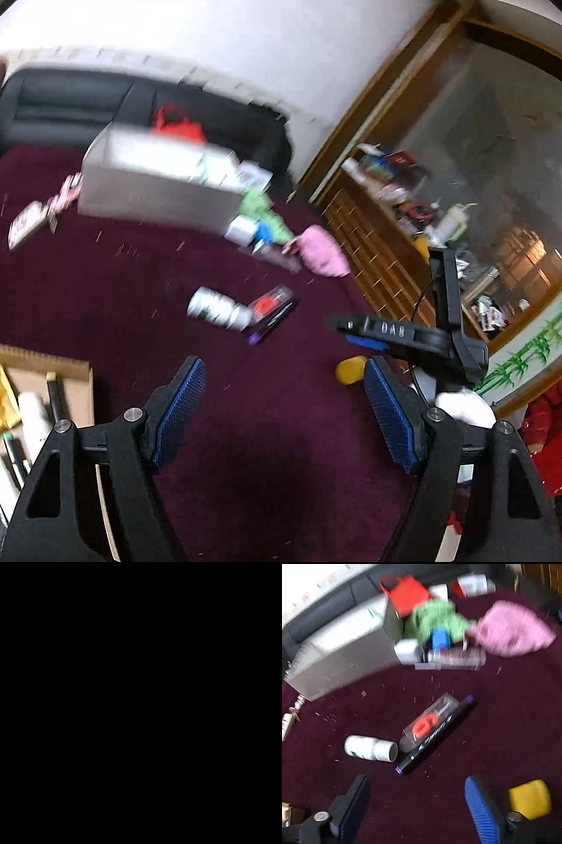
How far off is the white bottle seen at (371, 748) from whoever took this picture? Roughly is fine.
26 cm
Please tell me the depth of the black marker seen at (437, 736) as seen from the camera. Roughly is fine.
25 cm
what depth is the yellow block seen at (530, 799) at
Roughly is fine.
15 cm
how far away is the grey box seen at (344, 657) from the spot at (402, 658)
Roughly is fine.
12 cm
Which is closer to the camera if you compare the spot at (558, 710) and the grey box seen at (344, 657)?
the spot at (558, 710)
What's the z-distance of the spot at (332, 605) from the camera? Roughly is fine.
116 cm
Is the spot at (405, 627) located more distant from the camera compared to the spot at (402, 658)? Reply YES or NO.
YES
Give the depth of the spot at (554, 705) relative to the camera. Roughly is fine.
22 cm
